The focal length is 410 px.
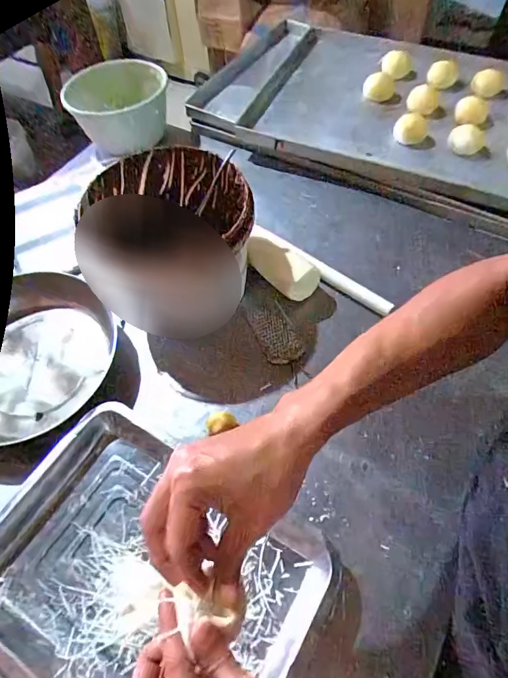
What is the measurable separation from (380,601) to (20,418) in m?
0.50

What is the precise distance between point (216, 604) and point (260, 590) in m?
0.19

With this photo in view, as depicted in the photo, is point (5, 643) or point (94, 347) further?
point (94, 347)

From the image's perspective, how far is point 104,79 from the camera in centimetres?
84.3

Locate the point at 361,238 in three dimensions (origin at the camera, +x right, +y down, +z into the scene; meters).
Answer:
(0.189, -0.178, 0.732)

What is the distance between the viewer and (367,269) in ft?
2.38

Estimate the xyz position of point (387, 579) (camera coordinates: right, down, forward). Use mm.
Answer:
(147, 265, 456)

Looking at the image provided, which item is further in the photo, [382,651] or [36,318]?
[36,318]

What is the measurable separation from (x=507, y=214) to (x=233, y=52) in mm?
2157

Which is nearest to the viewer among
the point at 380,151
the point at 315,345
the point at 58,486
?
the point at 58,486

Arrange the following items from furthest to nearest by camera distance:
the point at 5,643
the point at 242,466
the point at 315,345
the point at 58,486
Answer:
the point at 315,345 > the point at 58,486 > the point at 5,643 > the point at 242,466

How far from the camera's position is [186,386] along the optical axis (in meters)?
0.58

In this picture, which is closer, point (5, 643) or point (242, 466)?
point (242, 466)

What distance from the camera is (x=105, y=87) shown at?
85.6cm

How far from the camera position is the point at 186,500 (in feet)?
0.85

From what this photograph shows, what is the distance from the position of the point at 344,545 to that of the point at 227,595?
0.785 feet

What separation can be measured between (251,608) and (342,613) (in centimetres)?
9.8

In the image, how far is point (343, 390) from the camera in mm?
298

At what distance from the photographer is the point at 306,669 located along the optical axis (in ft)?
1.37

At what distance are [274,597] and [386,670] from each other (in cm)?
12.8

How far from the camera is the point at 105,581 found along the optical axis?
45.2cm

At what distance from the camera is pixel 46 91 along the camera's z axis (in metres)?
2.28

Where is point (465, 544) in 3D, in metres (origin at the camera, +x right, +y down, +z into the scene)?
(0.212, 0.206, 0.417)
